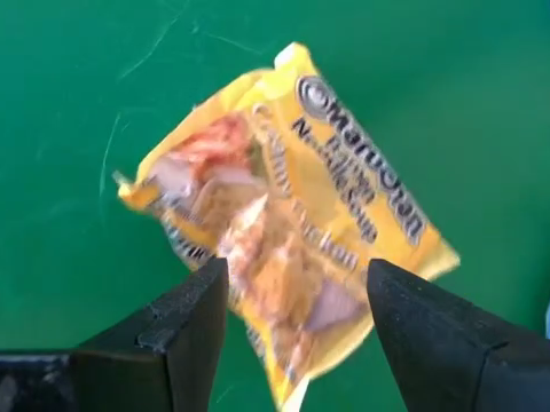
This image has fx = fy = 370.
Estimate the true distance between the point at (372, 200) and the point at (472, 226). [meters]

0.102 meters

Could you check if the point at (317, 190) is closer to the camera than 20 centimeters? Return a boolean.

true

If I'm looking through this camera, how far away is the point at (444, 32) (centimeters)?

23.6 centimeters

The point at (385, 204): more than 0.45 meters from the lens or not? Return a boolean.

false

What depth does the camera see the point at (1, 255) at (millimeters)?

164 millimeters

